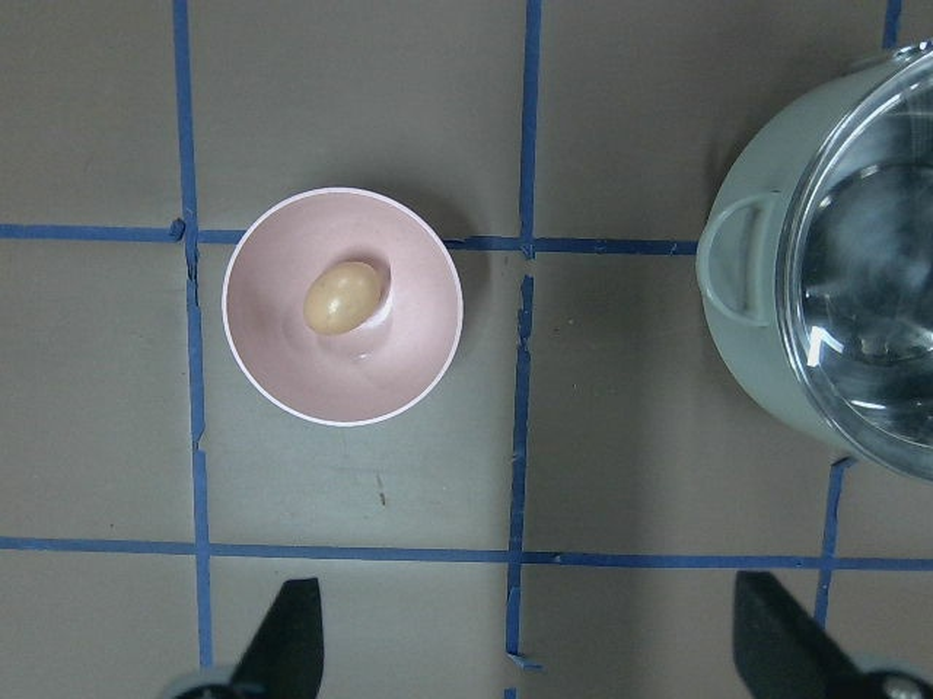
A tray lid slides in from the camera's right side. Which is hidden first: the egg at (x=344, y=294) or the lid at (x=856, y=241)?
The lid.
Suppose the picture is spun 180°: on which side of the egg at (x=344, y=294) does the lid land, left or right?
Left.
